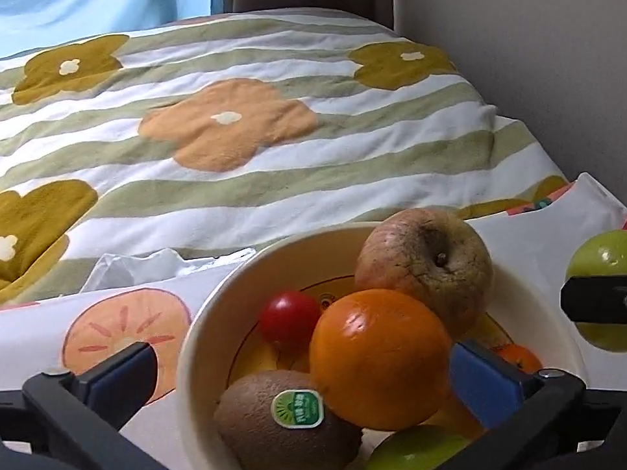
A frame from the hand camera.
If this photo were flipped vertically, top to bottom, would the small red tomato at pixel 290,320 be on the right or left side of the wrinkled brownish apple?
Left.
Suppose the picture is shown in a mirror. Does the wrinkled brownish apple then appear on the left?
Yes.
